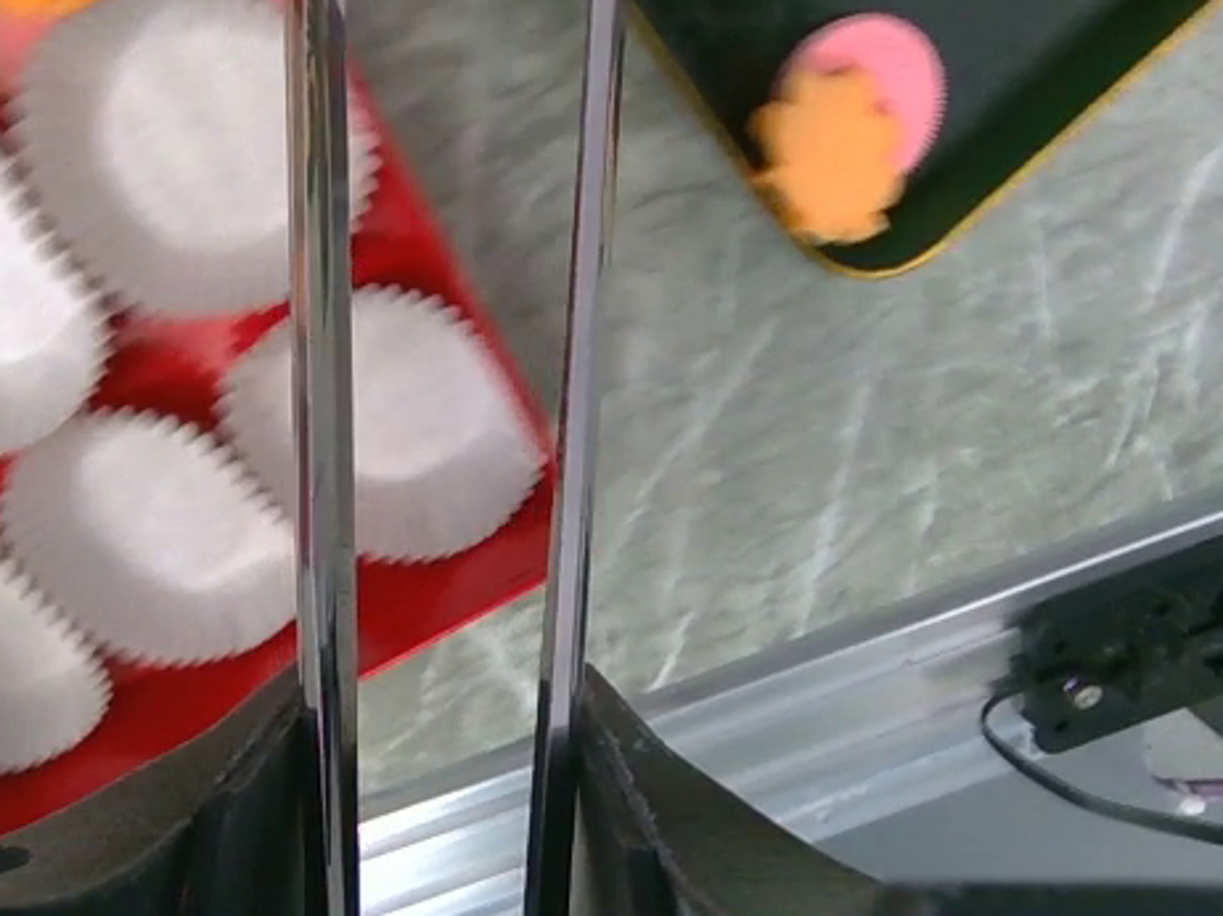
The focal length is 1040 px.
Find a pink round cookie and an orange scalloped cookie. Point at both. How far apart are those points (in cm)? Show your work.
Pink round cookie: pixel (880, 43), depth ~ 25.9 cm
Orange scalloped cookie: pixel (827, 136), depth ~ 25.1 cm
Difference across the image ~ 3.1 cm
Depth difference = 25.9 - 25.1 = 0.8 cm
Straight-line distance = sqrt(difference across the image**2 + depth difference**2) = sqrt(3.1**2 + 0.8**2) = 3.2 cm
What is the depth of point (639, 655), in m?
0.35
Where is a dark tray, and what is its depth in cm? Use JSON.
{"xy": [1044, 6], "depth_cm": 26.9}
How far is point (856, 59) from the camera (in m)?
0.26
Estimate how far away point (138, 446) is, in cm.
28.2
